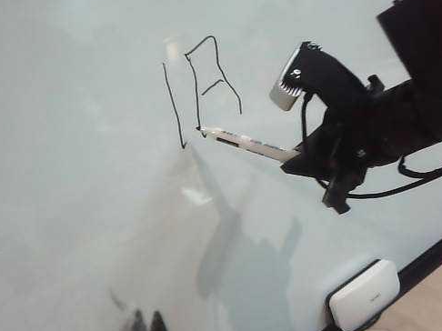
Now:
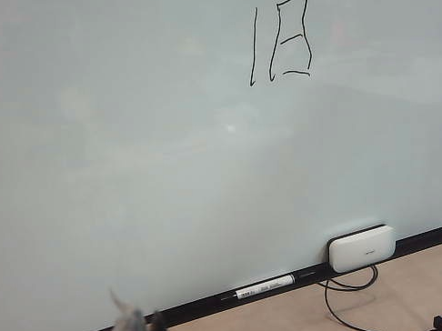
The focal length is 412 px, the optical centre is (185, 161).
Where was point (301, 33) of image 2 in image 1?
[221, 78]
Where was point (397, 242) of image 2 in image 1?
[399, 274]
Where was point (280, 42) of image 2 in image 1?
[201, 93]
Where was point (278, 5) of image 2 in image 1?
[187, 55]
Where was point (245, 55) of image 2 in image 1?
[166, 116]
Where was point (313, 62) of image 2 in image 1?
[244, 105]
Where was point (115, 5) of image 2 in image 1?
out of view
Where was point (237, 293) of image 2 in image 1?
out of view
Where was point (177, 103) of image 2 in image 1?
[102, 191]
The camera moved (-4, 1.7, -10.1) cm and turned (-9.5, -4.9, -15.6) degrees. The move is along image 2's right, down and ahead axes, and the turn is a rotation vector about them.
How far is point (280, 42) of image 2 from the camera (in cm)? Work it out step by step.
In image 1: (201, 93)
Lens distortion: small
Without the rotation = (201, 93) rotated by (9.5, 4.9, 15.6) degrees = (266, 32)
Parallax in x = 266 - 280 = -14 px
Pixels from centre = 266 - 185 = 81 px
Depth = (focal length × move right - pixels from centre × move ahead) / parallax = (412 × (-4) - 81 × (-10.1)) / (-14) = (-1648 - (-818.1)) / (-14) = -829.9 / (-14) = 59.3 cm
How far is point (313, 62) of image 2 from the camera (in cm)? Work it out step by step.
In image 1: (244, 105)
Lens distortion: small
Without the rotation = (244, 105) rotated by (9.5, 4.9, 15.6) degrees = (306, 56)
Parallax in x = 306 - 313 = -7 px, too small to triangulate
Depth ≈ 61.3 cm
